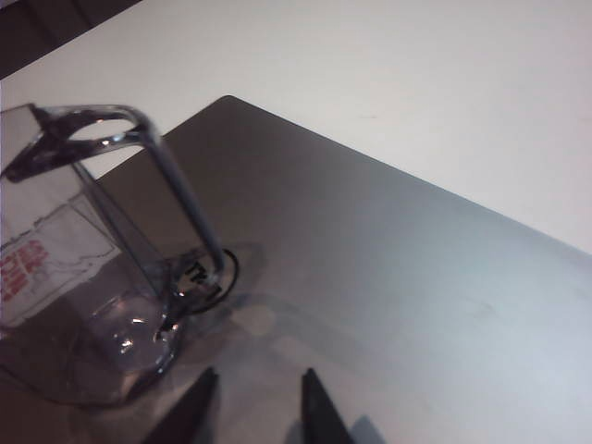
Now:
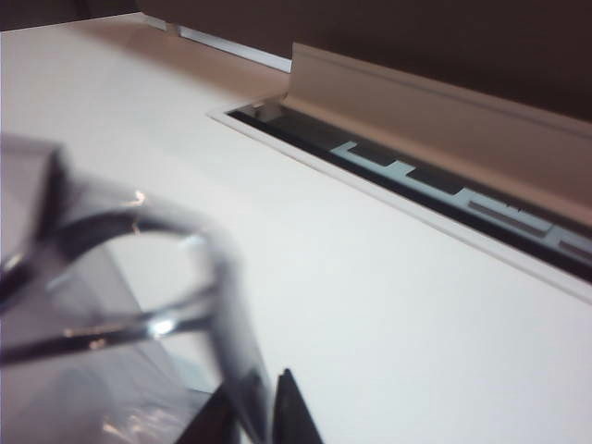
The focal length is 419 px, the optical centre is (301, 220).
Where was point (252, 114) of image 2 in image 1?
out of view
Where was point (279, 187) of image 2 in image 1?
out of view
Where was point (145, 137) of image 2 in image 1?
out of view
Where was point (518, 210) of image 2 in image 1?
out of view
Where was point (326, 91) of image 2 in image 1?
out of view
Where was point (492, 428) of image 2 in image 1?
out of view
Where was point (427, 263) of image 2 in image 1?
out of view
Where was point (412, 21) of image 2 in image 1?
out of view
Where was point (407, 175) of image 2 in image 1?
out of view
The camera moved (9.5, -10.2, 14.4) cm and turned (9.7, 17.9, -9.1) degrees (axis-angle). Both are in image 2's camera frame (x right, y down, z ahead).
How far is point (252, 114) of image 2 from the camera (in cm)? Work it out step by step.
In image 1: out of view, so can't triangulate
Depth by eye: about 43.3 cm
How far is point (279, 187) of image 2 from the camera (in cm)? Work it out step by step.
In image 1: out of view, so can't triangulate
Depth by eye: about 31.8 cm
